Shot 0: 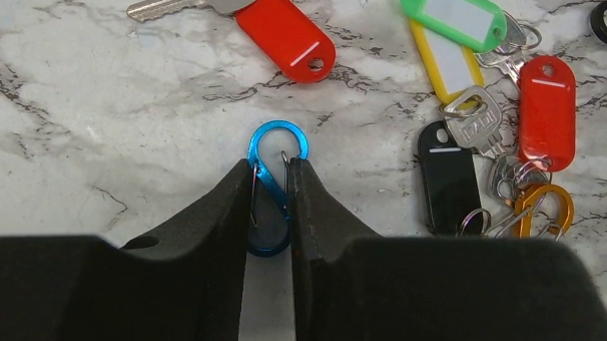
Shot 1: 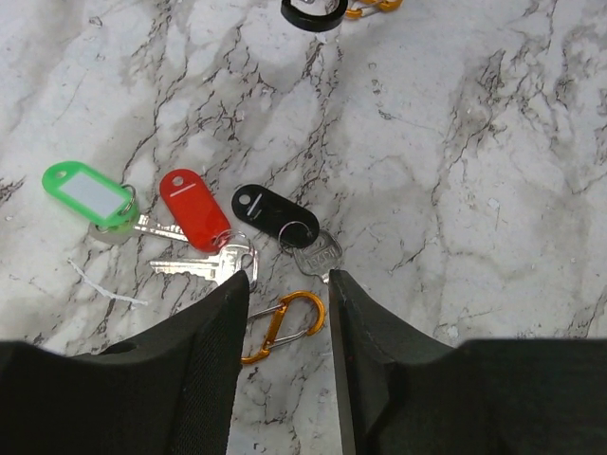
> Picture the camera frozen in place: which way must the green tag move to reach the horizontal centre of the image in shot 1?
right
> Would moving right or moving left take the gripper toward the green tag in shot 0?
right
